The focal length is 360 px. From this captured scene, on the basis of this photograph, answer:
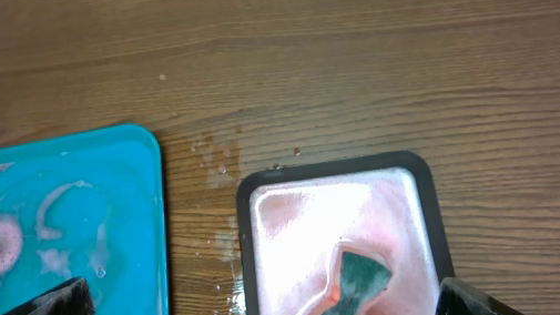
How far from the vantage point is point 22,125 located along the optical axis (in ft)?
1.53

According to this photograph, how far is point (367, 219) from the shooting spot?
0.37 meters

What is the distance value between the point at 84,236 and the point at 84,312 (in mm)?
365

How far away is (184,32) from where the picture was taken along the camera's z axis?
477 mm

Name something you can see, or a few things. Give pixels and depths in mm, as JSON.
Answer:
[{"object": "green hourglass-shaped sponge", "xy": [348, 294], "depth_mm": 349}, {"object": "teal tray", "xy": [33, 223], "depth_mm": 416}]

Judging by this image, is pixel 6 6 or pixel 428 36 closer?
pixel 428 36

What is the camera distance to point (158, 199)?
0.40m

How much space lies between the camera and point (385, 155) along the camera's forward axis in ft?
1.25

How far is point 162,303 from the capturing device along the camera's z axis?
0.37 meters

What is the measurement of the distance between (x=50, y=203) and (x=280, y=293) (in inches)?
11.73

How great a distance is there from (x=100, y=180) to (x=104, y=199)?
25mm

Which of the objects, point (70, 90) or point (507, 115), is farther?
point (70, 90)

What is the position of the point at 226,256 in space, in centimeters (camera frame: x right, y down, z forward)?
(-5.7, 10.6, 38.1)

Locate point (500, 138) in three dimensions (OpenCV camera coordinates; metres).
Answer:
(0.228, -0.020, 0.383)

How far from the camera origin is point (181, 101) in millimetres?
446

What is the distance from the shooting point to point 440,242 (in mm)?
351

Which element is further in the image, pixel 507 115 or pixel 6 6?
pixel 6 6

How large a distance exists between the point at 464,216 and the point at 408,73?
0.17 m
